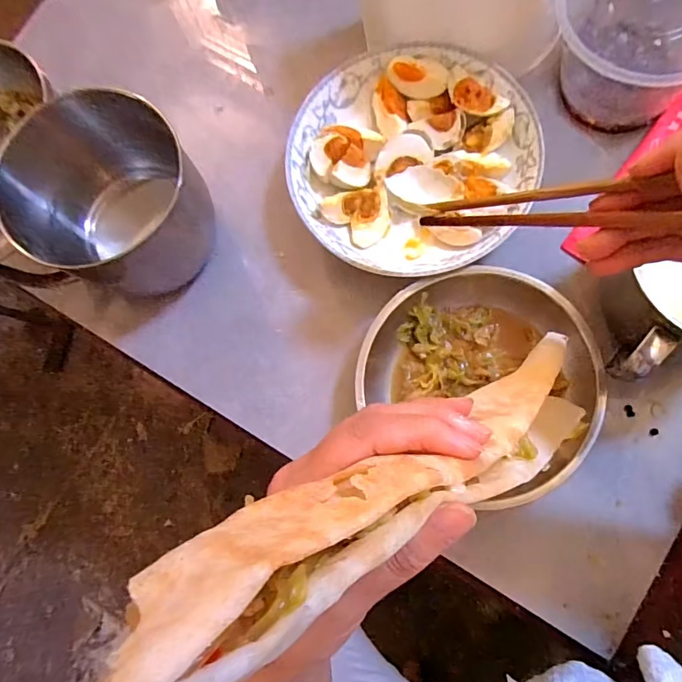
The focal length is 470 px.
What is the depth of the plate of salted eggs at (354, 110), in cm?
41.6
